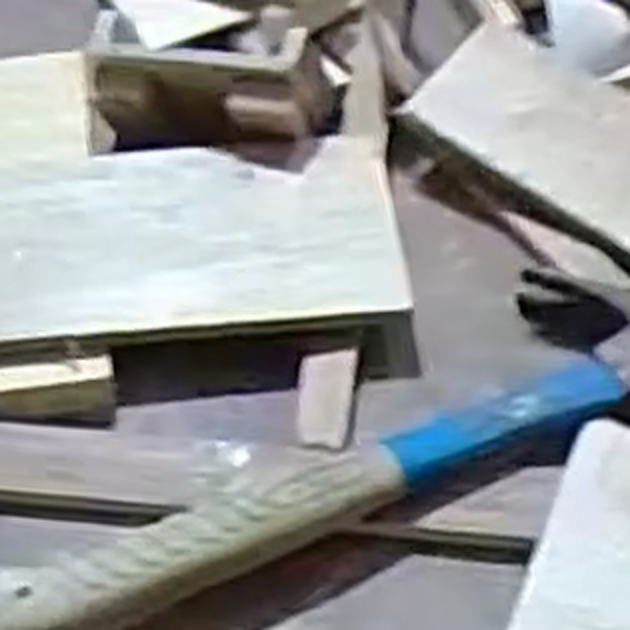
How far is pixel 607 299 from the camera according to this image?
600mm

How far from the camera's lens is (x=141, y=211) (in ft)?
2.04

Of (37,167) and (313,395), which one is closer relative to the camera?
(313,395)

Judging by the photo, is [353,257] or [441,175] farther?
[441,175]

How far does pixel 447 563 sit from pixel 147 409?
12.8 cm

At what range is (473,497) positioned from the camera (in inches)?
21.47

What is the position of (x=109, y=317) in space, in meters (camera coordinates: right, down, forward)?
(-0.082, 0.001, 0.585)

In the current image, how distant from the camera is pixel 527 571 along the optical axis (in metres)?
0.52

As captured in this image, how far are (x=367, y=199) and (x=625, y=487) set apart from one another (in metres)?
0.16

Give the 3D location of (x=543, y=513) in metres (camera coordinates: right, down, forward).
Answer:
(0.079, 0.069, 0.537)

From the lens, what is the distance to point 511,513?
0.54 meters

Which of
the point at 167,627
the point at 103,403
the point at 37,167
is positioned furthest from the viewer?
the point at 37,167

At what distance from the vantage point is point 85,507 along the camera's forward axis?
549 millimetres

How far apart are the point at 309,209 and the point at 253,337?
6.8cm

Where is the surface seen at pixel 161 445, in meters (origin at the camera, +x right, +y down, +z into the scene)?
(-0.059, 0.049, 0.565)

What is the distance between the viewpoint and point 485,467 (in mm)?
550

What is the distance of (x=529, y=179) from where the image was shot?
0.64 m

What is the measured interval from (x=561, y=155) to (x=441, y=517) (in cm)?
18.1

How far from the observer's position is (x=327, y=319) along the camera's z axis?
59.0 cm

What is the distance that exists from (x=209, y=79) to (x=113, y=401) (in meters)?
0.15

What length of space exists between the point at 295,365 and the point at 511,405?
85 mm

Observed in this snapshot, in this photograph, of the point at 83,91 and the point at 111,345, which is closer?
the point at 111,345

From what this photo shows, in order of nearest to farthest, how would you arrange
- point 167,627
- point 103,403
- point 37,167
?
point 167,627
point 103,403
point 37,167
